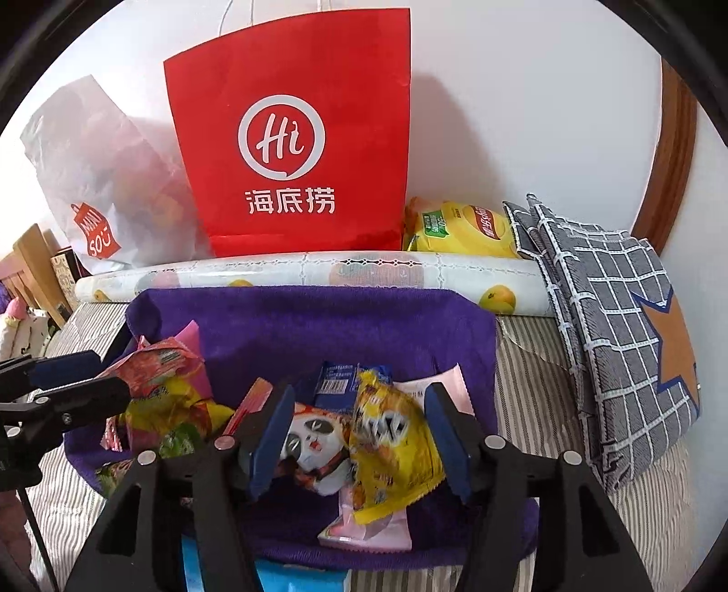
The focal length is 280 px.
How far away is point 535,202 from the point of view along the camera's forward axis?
233 millimetres

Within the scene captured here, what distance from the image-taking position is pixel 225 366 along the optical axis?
0.223 meters

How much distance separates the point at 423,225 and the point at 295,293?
15.8 centimetres

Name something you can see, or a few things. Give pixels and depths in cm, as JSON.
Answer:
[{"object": "purple towel", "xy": [318, 318], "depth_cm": 24.9}, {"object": "yellow packet", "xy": [391, 437], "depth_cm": 12.8}, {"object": "printed roll", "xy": [318, 273], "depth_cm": 24.5}, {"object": "yellow chips bag", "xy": [460, 227], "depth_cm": 29.5}, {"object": "red Hi paper bag", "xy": [291, 136], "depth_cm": 20.1}, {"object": "panda packet", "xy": [314, 441], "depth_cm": 13.1}]

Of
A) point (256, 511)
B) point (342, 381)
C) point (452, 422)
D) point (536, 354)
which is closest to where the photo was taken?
point (452, 422)

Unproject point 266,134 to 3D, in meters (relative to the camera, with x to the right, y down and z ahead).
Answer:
(-0.082, -0.162, 0.200)

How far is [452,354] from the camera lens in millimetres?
202

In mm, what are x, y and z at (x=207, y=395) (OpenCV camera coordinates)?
(-104, 54, 167)

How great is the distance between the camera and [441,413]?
88mm

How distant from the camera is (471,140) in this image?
0.289 meters

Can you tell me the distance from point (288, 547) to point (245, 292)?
212 millimetres

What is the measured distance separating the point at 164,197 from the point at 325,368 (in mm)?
284

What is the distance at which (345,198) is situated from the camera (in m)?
0.242

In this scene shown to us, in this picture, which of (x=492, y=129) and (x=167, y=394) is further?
(x=492, y=129)

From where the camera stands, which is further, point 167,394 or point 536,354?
point 536,354

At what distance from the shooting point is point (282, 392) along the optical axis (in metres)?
0.106

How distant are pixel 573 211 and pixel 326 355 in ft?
1.404

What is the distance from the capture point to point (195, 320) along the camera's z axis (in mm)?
253
